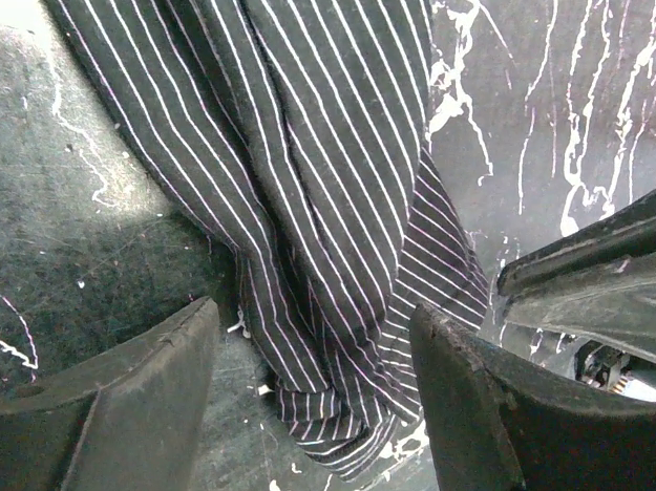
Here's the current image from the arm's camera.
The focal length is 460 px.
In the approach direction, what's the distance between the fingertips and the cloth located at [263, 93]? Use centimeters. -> Approximately 2.2 centimeters.
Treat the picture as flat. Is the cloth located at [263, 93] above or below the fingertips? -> In the picture, the cloth located at [263, 93] is above the fingertips.
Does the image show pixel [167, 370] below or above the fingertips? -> Pixel [167, 370] appears below the fingertips in the image.
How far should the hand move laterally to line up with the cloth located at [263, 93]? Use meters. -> Just about 0.011 meters left.
